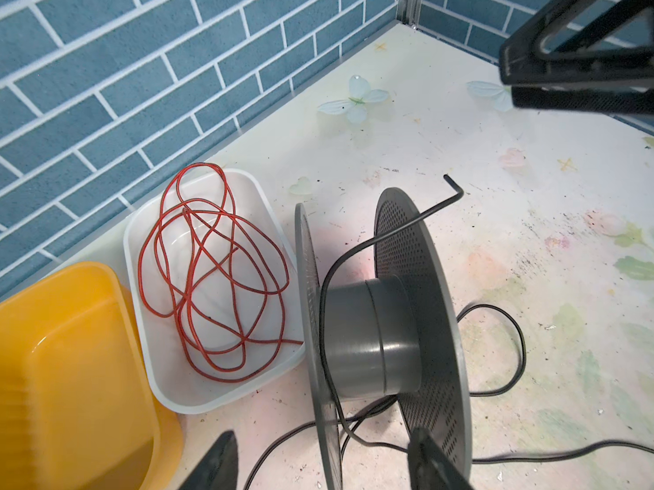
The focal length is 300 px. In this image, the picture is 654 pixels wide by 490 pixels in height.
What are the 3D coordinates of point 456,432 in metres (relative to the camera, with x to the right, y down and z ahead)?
(0.060, 0.082, 0.134)

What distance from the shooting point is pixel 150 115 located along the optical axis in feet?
1.385

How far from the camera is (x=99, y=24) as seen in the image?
338 mm

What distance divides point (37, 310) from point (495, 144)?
61.4cm

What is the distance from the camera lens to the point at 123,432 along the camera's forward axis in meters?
0.290

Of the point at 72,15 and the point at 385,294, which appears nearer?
the point at 385,294

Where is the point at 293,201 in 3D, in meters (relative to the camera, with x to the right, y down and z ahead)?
(-0.049, -0.054, 0.424)

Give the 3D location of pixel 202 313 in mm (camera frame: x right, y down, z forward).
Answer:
(-138, 71, 321)

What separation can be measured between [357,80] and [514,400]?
0.500 m

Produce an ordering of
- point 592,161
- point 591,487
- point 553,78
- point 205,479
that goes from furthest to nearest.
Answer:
point 592,161 > point 591,487 > point 553,78 > point 205,479

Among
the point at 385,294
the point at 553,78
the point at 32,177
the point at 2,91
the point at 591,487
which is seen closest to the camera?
the point at 553,78

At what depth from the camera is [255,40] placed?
0.472 m

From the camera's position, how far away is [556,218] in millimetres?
379

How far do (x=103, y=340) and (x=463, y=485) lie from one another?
16.13 inches

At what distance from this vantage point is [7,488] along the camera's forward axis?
245 millimetres

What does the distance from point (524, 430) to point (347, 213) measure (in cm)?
28.9

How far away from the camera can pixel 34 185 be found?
370mm

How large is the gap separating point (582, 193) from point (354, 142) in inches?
12.09

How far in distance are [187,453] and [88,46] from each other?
1.380 ft

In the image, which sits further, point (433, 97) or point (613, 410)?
point (433, 97)

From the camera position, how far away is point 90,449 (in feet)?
0.933

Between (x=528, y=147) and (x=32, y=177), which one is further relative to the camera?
(x=528, y=147)

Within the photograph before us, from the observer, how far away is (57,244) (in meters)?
0.426
